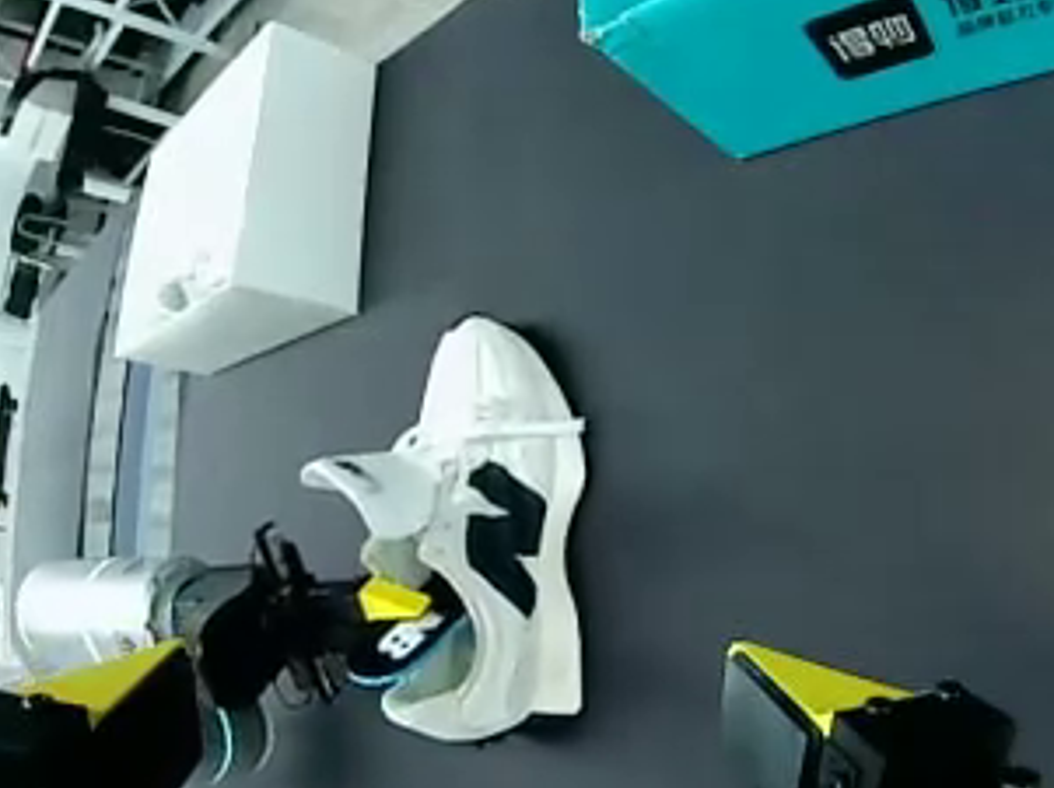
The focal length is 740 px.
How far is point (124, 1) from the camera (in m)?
3.437
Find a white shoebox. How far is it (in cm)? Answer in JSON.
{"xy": [250, 211], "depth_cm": 64.2}
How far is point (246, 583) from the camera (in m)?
0.462
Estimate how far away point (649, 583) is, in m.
0.433
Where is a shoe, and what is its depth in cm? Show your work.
Location: (467, 506)
Endpoints: (368, 569), (579, 495)
Span in pixels = sqrt((579 - 368)^2 + (569 - 495)^2) = 224 px
True span: about 14.4 cm
Distance = focal length * true span / span in pixels = 740 * 14.4 / 224 = 47.6 cm
